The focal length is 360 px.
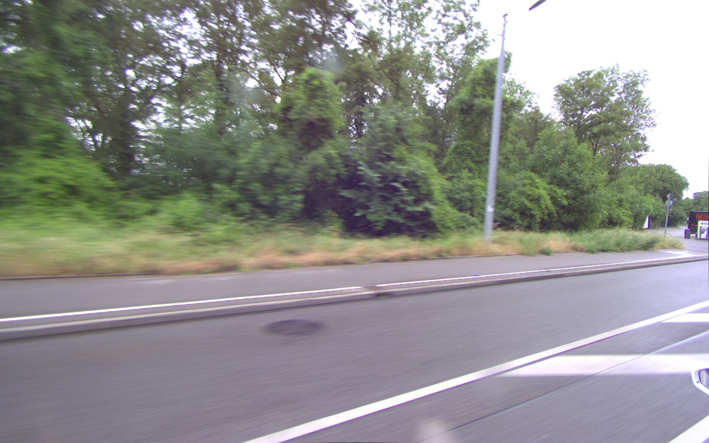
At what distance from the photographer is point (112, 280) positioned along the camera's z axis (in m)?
6.75

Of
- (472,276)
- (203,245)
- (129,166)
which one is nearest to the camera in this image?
(472,276)

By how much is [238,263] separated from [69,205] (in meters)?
6.32

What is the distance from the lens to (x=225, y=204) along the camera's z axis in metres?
12.8

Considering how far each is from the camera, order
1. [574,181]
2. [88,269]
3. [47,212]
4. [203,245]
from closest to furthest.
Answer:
[88,269]
[203,245]
[47,212]
[574,181]

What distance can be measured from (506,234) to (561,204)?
44.3 feet

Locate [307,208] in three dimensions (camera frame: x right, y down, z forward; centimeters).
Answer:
(-211, -63, 1551)

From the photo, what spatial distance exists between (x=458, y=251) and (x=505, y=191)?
10886mm

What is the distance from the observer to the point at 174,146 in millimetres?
13550

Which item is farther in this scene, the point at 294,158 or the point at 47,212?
the point at 294,158

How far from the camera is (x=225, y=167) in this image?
44.3 ft

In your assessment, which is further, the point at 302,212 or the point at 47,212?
the point at 302,212

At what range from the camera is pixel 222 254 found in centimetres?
854

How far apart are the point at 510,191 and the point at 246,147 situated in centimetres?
1518

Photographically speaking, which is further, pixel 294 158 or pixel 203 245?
pixel 294 158

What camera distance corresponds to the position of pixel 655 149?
121 feet

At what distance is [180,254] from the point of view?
8917 mm

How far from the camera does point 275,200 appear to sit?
1331cm

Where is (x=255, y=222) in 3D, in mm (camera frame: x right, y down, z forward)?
(-3633, -47, 13006)

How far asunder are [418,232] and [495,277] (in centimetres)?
555

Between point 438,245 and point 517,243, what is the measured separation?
4.80m

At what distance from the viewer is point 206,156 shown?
13257 mm

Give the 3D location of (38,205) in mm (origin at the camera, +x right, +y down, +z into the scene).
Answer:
(-9289, -530, 10610)
